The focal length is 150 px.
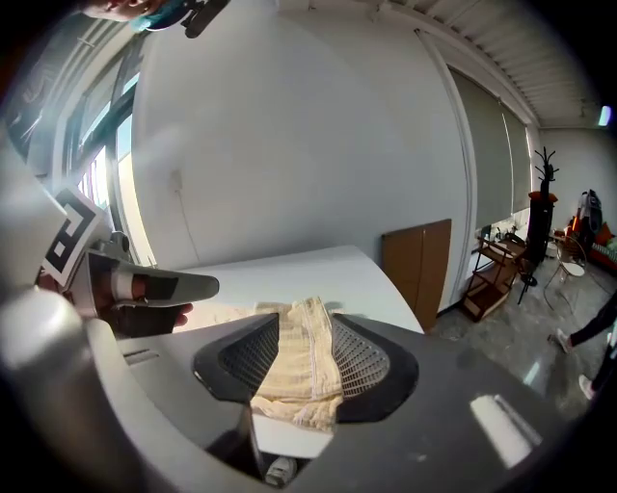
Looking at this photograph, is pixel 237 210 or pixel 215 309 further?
pixel 237 210

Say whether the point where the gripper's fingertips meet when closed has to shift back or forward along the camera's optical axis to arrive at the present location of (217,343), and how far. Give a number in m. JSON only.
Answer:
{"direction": "back", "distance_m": 0.051}

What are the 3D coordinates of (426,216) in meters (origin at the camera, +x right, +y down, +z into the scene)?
(0.726, -0.169, 0.735)

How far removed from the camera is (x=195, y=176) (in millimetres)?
609

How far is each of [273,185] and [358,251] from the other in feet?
1.570

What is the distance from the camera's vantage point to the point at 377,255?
781 millimetres

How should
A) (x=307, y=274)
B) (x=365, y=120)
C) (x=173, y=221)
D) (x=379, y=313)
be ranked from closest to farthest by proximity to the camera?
1. (x=379, y=313)
2. (x=307, y=274)
3. (x=365, y=120)
4. (x=173, y=221)

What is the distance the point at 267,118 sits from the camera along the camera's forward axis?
21.54 inches

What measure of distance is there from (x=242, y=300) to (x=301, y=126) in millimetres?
748

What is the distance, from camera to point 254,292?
1.303 feet

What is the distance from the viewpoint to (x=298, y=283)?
1.322ft

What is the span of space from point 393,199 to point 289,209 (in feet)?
1.812

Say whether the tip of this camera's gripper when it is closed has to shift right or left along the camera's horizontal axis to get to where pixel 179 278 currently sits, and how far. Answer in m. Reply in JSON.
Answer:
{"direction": "left", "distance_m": 0.114}

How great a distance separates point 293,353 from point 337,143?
0.782 metres

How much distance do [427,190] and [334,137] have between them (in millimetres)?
622

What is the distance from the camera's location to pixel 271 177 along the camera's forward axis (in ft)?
2.084

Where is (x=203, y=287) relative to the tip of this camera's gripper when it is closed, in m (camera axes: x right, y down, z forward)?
(-0.104, -0.006, 0.026)

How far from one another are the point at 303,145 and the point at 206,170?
0.497 m

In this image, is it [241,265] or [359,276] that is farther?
[241,265]

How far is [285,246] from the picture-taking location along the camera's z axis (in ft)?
2.403

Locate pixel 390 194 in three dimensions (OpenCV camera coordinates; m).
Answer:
(0.441, -0.259, 0.688)

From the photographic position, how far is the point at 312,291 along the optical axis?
0.356 meters

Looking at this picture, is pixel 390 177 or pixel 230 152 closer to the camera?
pixel 230 152

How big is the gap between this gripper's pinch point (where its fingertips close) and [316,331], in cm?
14.8

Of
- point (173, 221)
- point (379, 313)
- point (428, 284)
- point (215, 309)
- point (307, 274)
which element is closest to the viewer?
point (379, 313)

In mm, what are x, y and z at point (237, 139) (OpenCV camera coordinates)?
(-335, -503, 569)

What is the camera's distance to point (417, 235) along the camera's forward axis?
74.2 cm
